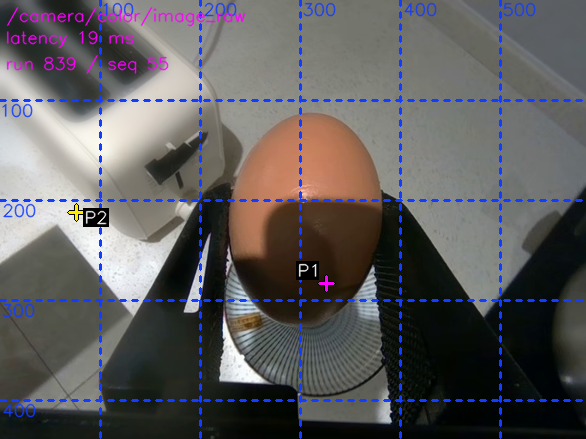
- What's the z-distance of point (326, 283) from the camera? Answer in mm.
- around 107 mm
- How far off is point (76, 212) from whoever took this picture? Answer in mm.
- around 401 mm
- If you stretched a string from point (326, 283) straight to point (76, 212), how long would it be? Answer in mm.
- around 380 mm
